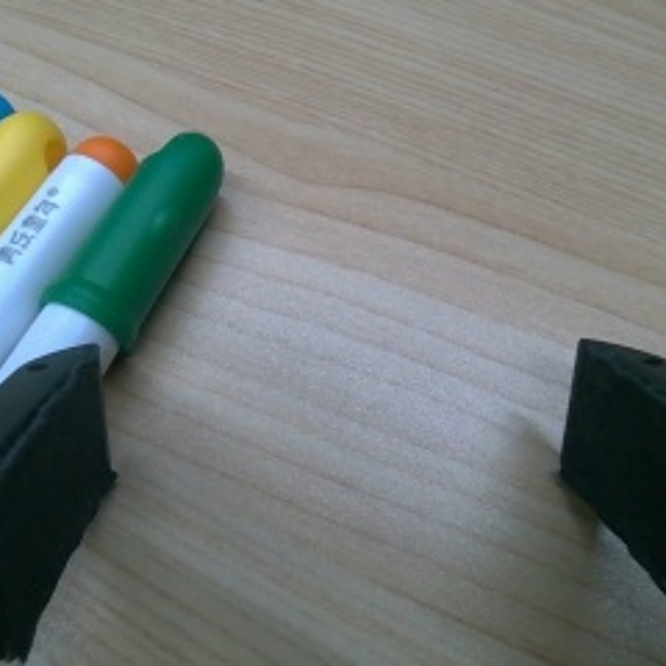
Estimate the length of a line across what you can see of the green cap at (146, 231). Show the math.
Actual span ≈ 1.5 cm
Opposite edges: (111, 208), (181, 254)
Apparent span = √((181 - 111)² + (254 - 208)²) = 84 px
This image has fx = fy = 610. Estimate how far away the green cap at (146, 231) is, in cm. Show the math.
Depth = focal length · actual span / apparent span = 610 · 1.5 / 84 = 10.9 cm
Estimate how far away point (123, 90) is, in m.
0.15
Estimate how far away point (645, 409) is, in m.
0.07
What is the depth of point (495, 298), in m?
0.12
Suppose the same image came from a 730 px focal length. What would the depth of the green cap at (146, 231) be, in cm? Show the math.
Depth = focal length · actual span / apparent span = 730 · 1.5 / 84 = 13.0 cm
